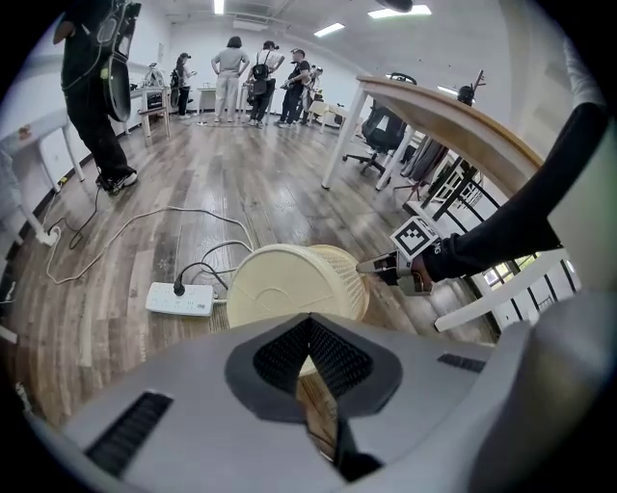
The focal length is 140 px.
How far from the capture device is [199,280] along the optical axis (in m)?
0.41

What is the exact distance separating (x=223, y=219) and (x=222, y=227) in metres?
0.06

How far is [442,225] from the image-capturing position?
1.08 meters

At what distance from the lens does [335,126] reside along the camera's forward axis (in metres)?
5.06

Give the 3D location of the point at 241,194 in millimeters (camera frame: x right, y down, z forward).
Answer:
(-370, -279, 752)

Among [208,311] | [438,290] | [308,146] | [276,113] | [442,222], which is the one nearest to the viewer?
[208,311]

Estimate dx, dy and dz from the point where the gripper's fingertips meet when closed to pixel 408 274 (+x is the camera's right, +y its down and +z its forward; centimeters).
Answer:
(20.1, 1.2, 15.2)

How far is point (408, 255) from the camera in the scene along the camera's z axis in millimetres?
253

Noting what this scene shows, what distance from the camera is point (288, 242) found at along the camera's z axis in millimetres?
619

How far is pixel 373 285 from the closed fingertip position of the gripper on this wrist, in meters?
0.57

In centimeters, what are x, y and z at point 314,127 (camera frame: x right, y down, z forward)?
(21.7, -340.7, 358.6)

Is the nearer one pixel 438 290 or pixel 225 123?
pixel 438 290

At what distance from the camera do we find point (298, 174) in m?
1.08

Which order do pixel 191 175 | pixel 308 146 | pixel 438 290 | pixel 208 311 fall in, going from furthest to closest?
1. pixel 308 146
2. pixel 191 175
3. pixel 438 290
4. pixel 208 311

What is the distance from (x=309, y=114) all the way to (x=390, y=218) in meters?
3.96

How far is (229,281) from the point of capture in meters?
0.45

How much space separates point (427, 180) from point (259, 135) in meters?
2.18

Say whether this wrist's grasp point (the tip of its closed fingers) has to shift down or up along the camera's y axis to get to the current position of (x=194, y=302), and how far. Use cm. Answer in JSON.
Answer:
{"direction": "down", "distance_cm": 12.1}

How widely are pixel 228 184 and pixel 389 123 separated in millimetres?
1651

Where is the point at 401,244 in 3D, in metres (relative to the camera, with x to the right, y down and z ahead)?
(0.191, 0.001, 0.264)

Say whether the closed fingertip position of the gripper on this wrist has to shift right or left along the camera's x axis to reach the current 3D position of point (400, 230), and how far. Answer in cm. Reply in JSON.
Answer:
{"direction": "right", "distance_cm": 18.4}

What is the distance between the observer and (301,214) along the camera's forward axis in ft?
2.50

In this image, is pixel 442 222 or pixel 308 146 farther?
pixel 308 146

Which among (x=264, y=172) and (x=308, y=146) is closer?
(x=264, y=172)

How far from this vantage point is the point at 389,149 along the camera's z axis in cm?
132.4

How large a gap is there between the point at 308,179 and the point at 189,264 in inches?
37.63

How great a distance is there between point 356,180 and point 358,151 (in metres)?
1.61
